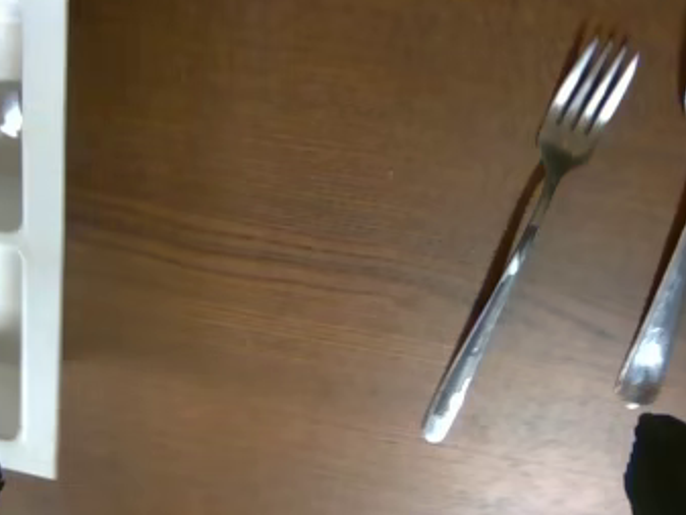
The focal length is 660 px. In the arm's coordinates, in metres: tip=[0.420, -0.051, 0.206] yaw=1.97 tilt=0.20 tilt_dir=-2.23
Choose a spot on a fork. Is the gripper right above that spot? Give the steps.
Fork: pixel (589, 94)
Where the gripper would land: (355, 162)
Error right in the image ≈ 0.099 m
Error up in the image ≈ 0.032 m
Image right, in the arm's axes = (cos(yaw), sin(yaw)) = (cos(1.97), sin(1.97)) = (-0.389, 0.921)
Image up, in the arm's axes = (-sin(yaw), cos(yaw)) = (-0.921, -0.389)
Move = error right * image right + error up * image up = 0.099 * (-0.389, 0.921) + 0.032 * (-0.921, -0.389) = (-0.068, 0.079) m
Goal = tip + move = (0.420, -0.051) + (-0.068, 0.079) = (0.352, 0.028) m
Length of the move = sqrt((-0.068)^2 + 0.079^2) = 0.104 m
Lined up (within 0.02 m)? 0.104 >= 0.02, so no
